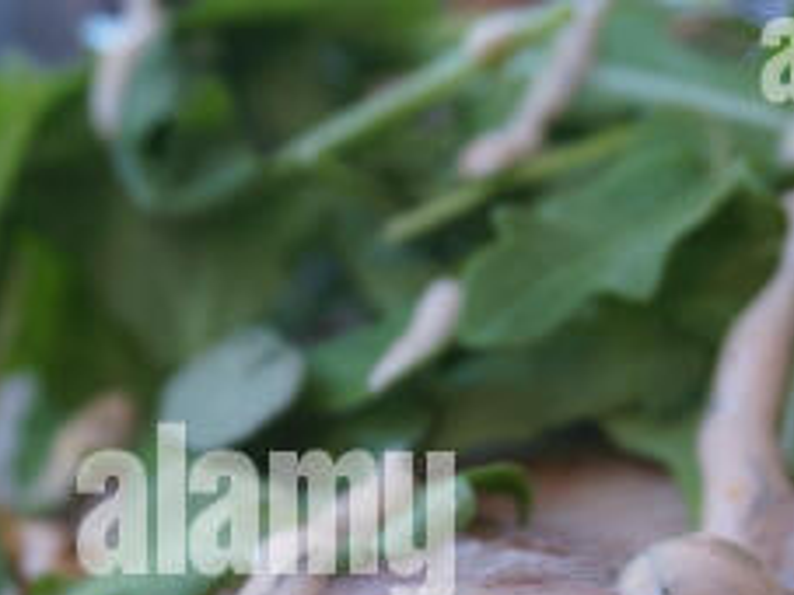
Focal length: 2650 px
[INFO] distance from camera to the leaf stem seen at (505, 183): 10.4in
